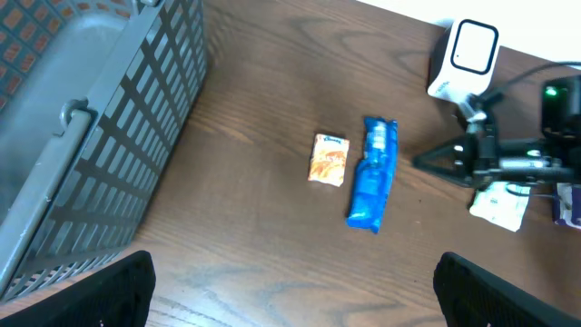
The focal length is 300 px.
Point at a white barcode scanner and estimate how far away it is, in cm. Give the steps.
Pixel: (463, 60)
Endpoints: (452, 100), (473, 20)
Span in pixels = √((473 - 452)² + (100 - 20)²) = 83 px
Real span ≈ 13.2 cm
Distance from the camera = focal length × real span / span in pixels = 300 × 13.2 / 83 = 47.7 cm
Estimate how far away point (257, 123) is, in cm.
48.5
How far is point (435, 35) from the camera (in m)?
0.576
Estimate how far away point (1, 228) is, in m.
0.168
